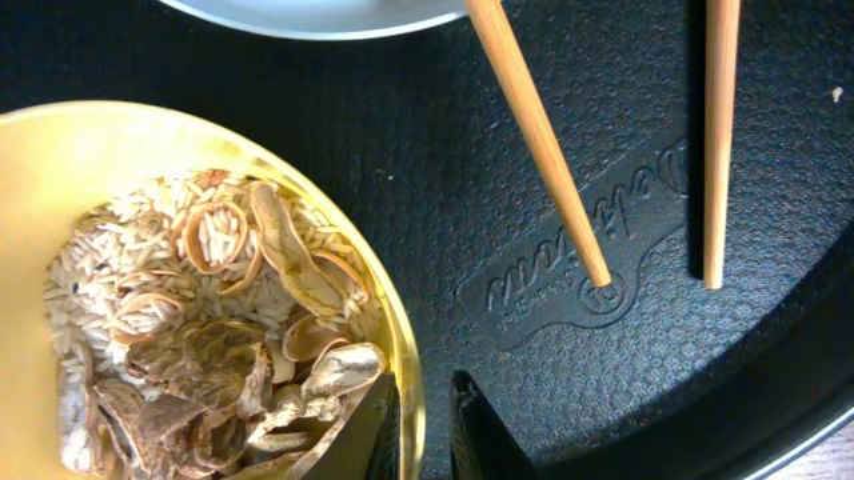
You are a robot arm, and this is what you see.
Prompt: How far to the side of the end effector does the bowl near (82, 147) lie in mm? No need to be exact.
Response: Left: 84 millimeters.

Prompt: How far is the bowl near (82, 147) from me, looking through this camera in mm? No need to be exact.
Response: 105 millimeters.

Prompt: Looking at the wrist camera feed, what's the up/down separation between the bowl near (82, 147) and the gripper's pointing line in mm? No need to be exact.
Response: Up: 47 millimeters.

